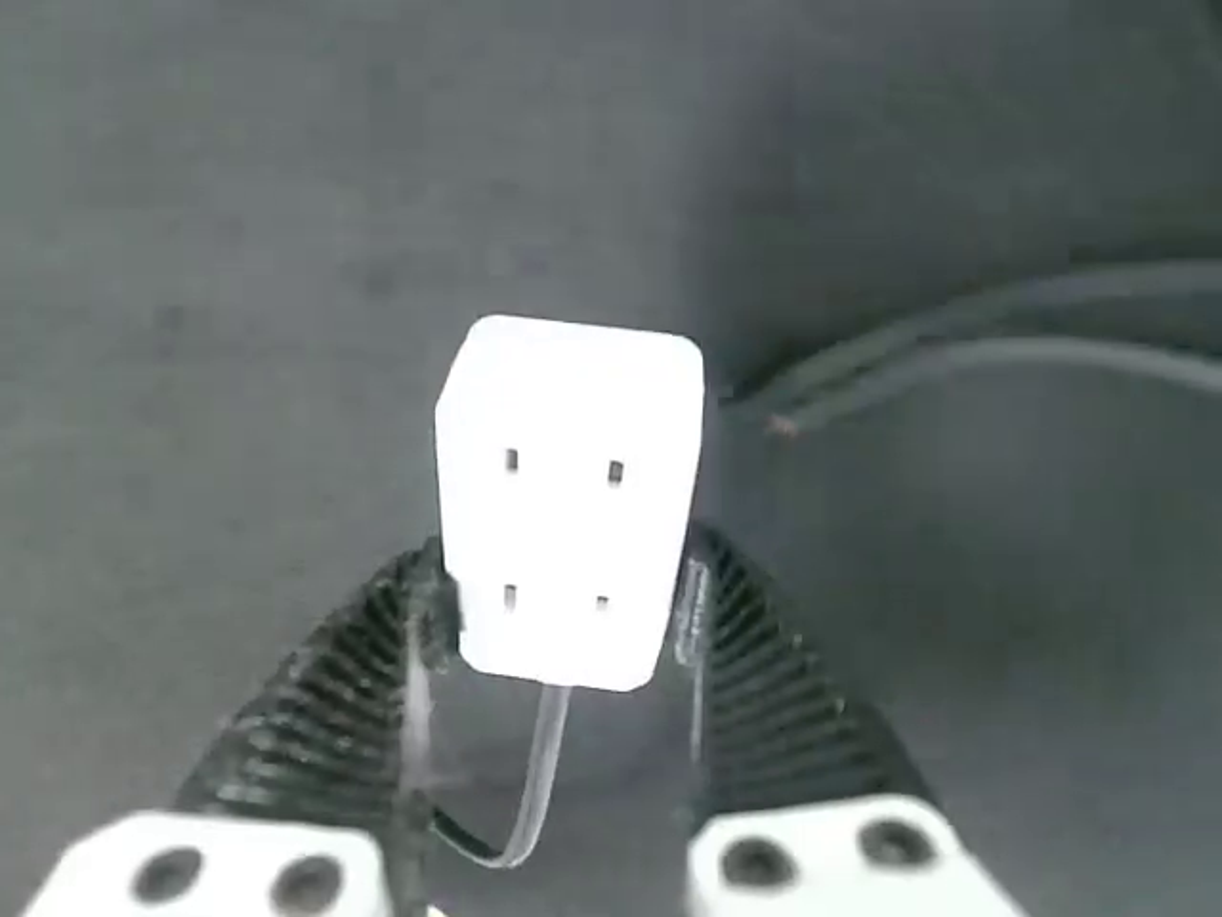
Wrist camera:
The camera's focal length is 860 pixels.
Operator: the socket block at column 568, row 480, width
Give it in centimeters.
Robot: 3.3 centimeters
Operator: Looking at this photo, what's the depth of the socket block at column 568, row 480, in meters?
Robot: 0.111 meters
